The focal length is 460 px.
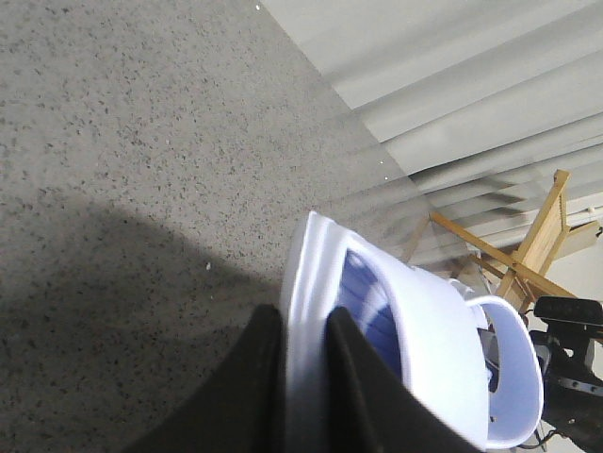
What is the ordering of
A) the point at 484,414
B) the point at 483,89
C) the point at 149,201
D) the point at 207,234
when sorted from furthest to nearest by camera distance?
1. the point at 483,89
2. the point at 207,234
3. the point at 149,201
4. the point at 484,414

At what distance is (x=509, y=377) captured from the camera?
0.18m

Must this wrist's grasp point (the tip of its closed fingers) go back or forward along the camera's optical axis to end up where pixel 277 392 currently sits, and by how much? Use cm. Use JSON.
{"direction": "back", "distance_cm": 2.3}

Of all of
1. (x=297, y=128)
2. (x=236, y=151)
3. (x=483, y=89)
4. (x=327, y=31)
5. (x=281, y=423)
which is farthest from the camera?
(x=483, y=89)

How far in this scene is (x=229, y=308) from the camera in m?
0.28

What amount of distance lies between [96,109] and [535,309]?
0.44 m

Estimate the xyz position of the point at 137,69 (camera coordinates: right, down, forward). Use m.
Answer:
(-0.095, -0.080, 0.270)

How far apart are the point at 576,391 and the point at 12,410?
0.41m

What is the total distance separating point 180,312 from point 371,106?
510mm

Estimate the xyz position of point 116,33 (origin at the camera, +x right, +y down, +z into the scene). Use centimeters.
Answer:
(-10.4, -9.8, 26.3)

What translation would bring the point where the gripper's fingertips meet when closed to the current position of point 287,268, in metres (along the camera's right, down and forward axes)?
(-0.003, -0.018, 0.001)

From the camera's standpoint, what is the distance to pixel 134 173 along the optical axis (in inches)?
9.63

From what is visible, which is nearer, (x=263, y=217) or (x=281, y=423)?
(x=281, y=423)

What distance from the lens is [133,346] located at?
21.2cm

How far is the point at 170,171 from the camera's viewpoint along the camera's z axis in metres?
0.27

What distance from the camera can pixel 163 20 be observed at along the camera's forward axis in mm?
309

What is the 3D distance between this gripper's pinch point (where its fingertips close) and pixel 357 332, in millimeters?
23

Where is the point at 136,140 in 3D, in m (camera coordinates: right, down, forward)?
(-0.090, -0.037, 0.253)

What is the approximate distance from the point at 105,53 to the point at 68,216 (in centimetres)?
9.9

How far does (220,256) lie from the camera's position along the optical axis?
0.953 feet

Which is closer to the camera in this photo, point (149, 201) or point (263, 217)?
point (149, 201)

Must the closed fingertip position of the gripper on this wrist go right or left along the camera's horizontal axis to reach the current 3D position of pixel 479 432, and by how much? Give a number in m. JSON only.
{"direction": "right", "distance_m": 0.055}

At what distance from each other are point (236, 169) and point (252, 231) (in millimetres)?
47

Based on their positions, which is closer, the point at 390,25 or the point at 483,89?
the point at 390,25

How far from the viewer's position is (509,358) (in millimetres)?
179

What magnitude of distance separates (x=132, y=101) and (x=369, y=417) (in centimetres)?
23.3

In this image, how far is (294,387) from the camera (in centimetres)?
9.5
